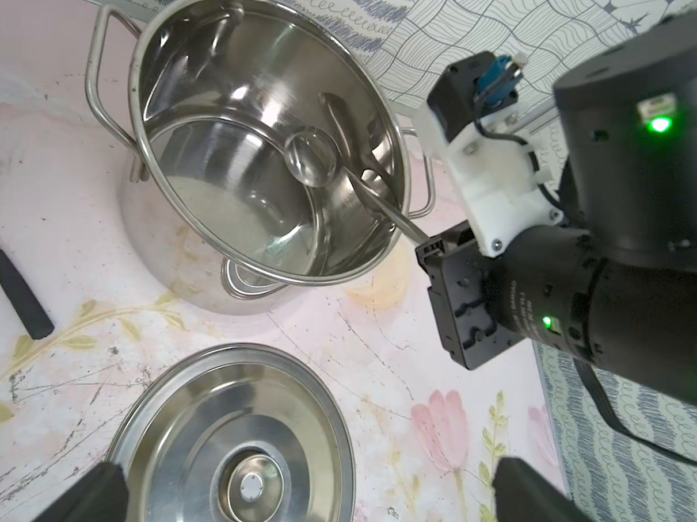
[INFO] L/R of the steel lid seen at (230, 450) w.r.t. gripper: Left.
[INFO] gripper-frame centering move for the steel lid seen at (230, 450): Left 8cm, then down 24cm.
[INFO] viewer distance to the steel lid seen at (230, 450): 38cm.
